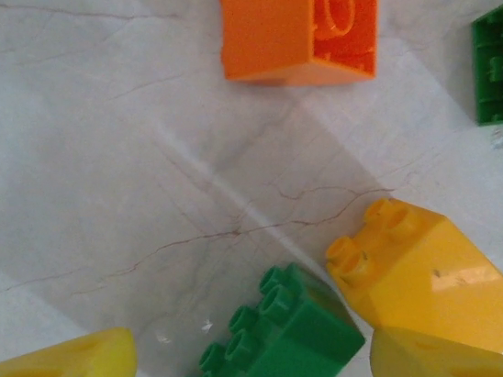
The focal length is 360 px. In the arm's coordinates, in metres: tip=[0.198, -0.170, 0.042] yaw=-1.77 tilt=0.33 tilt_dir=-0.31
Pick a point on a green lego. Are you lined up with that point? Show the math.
Green lego: pixel (271, 356)
Spot straight below the gripper: (253, 341)
Gap right in the picture ≈ 0.005 m
Gap up in the picture ≈ -0.002 m
Picture right, in the arm's axes = (cos(yaw), sin(yaw)) = (cos(-1.77), sin(-1.77)) = (-0.198, -0.980)
Picture up, in the arm's axes = (-sin(yaw), cos(yaw)) = (0.980, -0.198)
Move = gap right × picture right + gap up × picture up = 0.005 × (-0.198, -0.980) + (-0.002) × (0.980, -0.198) = (-0.003, -0.005) m
New position = tip + move = (0.198, -0.170) + (-0.003, -0.005) = (0.195, -0.175) m
Distance to move = √((-0.003)² + (-0.005)²) = 0.006 m
Lined up (within 0.02 m)? 0.006 < 0.02, so yes
